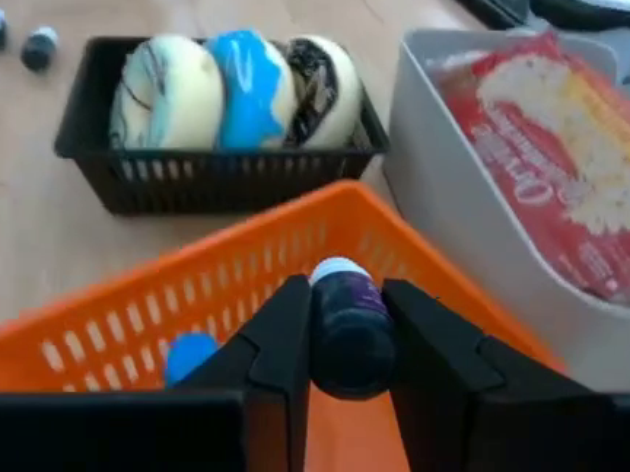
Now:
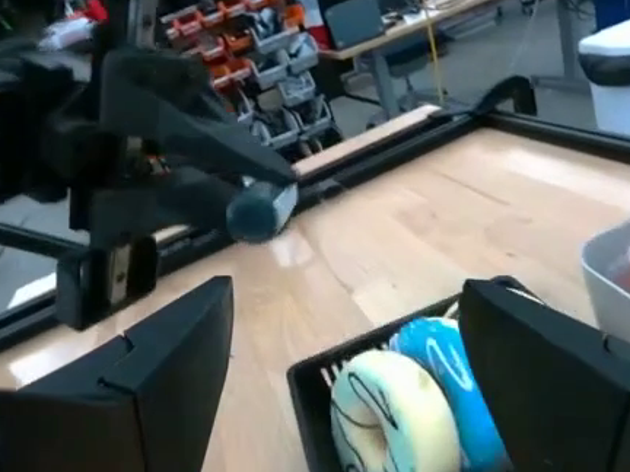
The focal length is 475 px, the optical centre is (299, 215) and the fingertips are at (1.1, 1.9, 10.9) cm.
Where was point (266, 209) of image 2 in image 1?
out of view
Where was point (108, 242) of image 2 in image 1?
out of view
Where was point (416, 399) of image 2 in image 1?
[192, 75]
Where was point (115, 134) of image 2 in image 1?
out of view
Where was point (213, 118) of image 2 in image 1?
out of view
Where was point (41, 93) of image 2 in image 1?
out of view
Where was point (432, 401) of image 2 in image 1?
[208, 84]
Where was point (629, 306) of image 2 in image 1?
[423, 89]
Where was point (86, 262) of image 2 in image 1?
out of view
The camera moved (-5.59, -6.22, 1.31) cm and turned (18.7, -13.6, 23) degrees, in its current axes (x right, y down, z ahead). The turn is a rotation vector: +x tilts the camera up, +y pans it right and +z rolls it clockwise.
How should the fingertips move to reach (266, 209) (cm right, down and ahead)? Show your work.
Match in image 1: out of view, so can't triangulate
Estimated depth ≈ 15.9 cm
Right of the camera = (x - centre x) × depth / focal length = (266 - 299) × 15.9 / 475 = -1.1 cm
Down from the camera = (y - centre y) × depth / focal length = (209 - 215) × 15.9 / 475 = -0.2 cm
Offset = (right, down, depth) - fingertips = (-1.1, -0.2, 15.9) - (1.1, 1.9, 10.9) = (-2.2, -2.1, 5.0) cm
Would closing now pinch that exact spot? no
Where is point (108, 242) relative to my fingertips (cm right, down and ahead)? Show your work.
Match in image 1: out of view, so can't triangulate
Estimated depth ≈ 19.6 cm
Right of the camera = (x - centre x) × depth / focal length = (108 - 299) × 19.6 / 475 = -7.9 cm
Down from the camera = (y - centre y) × depth / focal length = (242 - 215) × 19.6 / 475 = 1.1 cm
Offset = (right, down, depth) - fingertips = (-7.9, 1.1, 19.6) - (1.1, 1.9, 10.9) = (-9.0, -0.8, 8.7) cm
Would closing now pinch that exact spot? no
